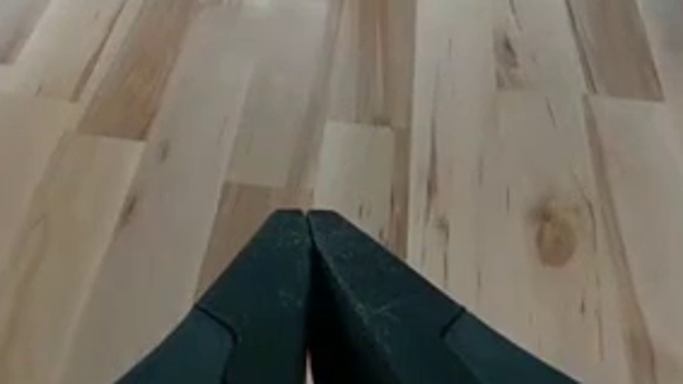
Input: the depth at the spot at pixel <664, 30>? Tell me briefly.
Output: 18.9in from the camera.
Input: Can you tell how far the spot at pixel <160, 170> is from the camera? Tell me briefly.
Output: 14.9in from the camera.
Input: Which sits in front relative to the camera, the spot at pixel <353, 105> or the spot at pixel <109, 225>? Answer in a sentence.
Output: The spot at pixel <109, 225> is nearer the lens.
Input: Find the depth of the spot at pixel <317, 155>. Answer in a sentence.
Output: That's 15.5in.
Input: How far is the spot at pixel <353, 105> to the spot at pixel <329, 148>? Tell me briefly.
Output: 1.4in or so.
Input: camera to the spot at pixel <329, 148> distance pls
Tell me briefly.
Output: Somewhere near 15.7in.
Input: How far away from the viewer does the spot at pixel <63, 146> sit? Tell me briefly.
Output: Looks like 15.1in.
